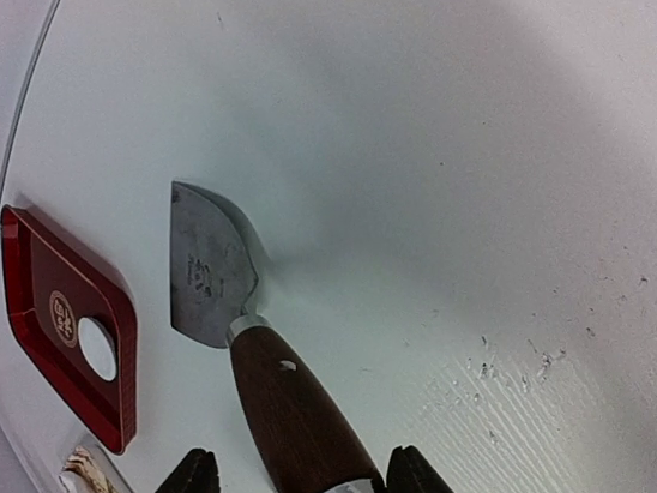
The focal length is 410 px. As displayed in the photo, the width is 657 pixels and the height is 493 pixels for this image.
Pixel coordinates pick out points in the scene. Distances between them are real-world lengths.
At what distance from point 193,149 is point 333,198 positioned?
0.283ft

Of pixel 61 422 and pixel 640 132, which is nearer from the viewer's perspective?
pixel 640 132

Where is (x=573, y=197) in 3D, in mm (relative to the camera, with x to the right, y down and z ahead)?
(87, -18, 129)

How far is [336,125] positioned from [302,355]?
110 millimetres

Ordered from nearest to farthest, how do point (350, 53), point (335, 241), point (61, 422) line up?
point (350, 53) → point (335, 241) → point (61, 422)

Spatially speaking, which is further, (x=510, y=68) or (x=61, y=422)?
(x=61, y=422)

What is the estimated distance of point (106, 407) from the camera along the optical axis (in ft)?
1.036

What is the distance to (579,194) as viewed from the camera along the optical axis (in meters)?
0.128

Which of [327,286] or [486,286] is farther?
[327,286]

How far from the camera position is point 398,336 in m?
0.172

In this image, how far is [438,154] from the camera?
150mm

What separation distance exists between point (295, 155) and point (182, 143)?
7.3 centimetres

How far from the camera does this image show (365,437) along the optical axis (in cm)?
19.0

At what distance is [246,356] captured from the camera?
0.117m

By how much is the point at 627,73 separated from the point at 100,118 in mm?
295

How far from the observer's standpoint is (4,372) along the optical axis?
0.511 meters

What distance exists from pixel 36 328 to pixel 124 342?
0.718 ft

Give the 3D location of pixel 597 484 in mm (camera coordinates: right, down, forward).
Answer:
(122, 104, 136)

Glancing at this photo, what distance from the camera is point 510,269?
14.5cm

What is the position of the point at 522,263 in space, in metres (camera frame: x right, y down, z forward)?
(0.072, 0.006, 0.142)

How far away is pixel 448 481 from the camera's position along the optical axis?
0.245ft

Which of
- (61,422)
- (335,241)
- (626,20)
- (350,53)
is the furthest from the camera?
(61,422)

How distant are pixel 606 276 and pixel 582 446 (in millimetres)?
75
